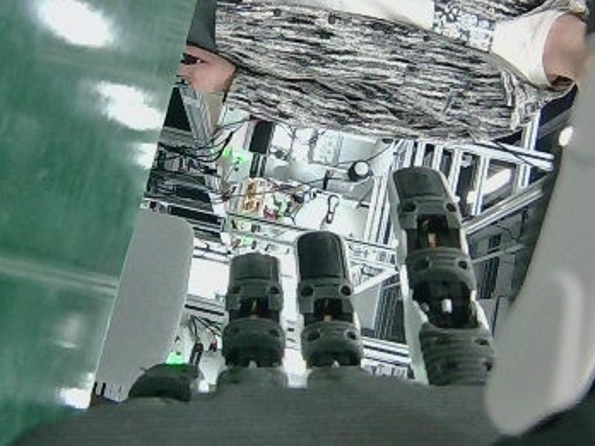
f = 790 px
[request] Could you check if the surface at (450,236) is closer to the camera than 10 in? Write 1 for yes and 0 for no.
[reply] 1
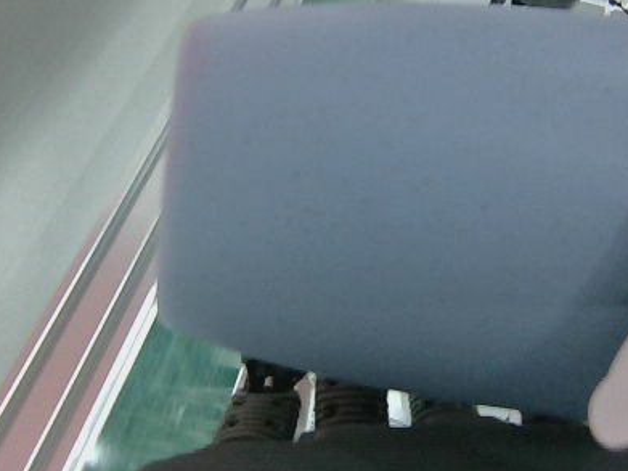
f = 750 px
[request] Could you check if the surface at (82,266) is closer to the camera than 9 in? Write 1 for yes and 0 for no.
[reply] 0
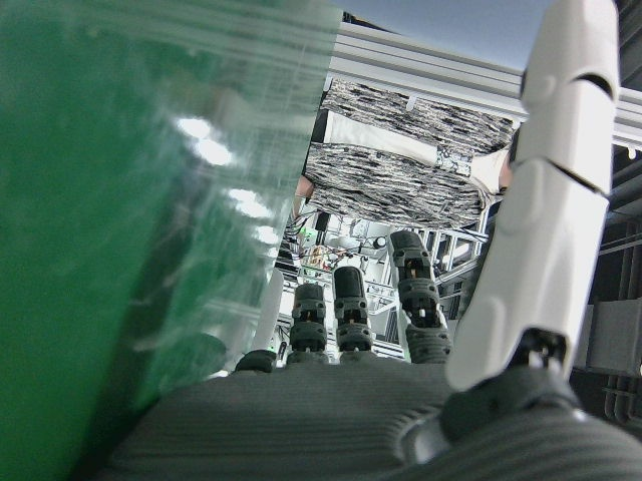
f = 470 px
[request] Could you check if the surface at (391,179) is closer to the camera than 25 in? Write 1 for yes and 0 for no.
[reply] 0
